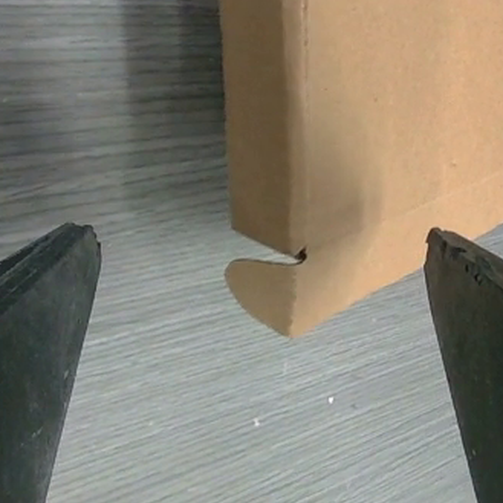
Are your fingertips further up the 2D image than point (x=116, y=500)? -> Yes.
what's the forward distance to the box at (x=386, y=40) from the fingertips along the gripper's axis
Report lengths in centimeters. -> 4 cm.
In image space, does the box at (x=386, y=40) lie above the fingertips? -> Yes.
